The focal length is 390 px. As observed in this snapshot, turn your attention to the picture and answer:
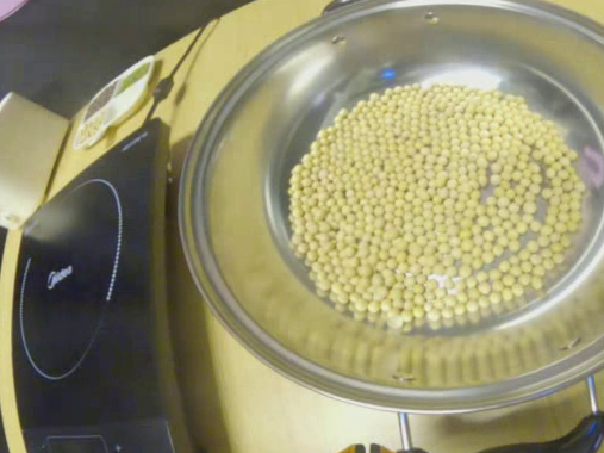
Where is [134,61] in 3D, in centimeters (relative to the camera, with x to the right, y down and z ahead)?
(-32.5, -36.3, 60.8)

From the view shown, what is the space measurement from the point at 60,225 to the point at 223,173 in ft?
0.779

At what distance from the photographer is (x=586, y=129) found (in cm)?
19.0

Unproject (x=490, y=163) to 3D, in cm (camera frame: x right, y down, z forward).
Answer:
(12.1, -5.2, 22.8)

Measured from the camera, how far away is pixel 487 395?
12.7 cm

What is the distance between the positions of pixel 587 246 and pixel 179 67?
571 mm

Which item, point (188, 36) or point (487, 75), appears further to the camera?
point (188, 36)

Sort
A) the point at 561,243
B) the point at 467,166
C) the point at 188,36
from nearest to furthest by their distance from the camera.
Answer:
the point at 561,243
the point at 467,166
the point at 188,36

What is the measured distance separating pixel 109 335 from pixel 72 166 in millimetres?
418

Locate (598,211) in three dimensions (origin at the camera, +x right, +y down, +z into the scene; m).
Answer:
(0.173, -0.019, 0.178)

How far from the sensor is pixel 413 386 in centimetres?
14.4

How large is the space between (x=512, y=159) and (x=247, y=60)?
34.8 cm

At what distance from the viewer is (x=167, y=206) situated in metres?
0.346

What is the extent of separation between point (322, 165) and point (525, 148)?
14.7 cm

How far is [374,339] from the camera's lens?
20.2 cm

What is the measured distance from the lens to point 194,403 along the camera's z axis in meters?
0.267

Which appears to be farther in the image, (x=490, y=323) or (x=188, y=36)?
(x=188, y=36)

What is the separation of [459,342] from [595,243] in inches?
4.17

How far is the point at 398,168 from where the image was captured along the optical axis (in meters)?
0.257

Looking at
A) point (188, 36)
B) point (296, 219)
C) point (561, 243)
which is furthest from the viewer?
point (188, 36)

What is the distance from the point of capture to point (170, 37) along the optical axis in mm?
582

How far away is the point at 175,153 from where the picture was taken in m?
0.400
